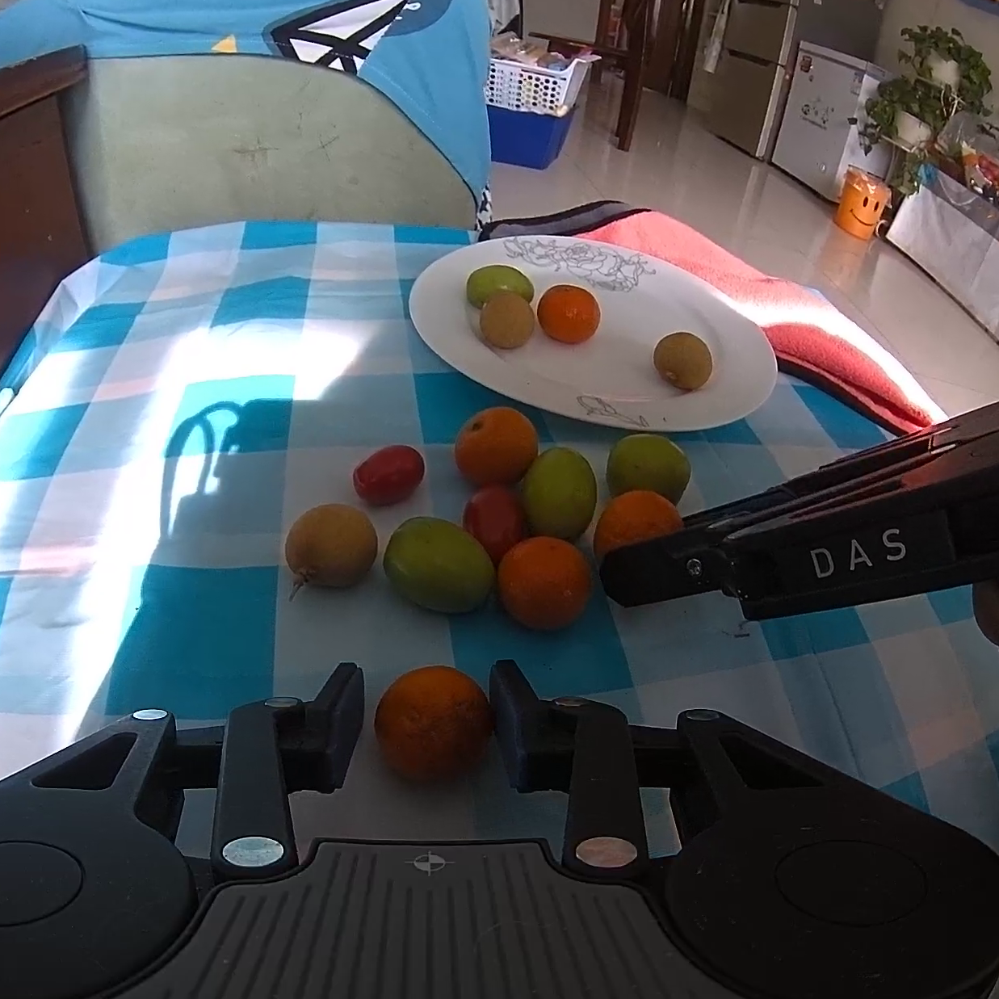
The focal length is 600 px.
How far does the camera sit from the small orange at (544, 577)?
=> 7.1 in
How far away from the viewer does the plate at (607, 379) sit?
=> 11.0 in
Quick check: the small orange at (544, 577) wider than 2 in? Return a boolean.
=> false
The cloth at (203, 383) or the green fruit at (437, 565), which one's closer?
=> the green fruit
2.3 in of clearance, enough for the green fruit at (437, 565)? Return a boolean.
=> true
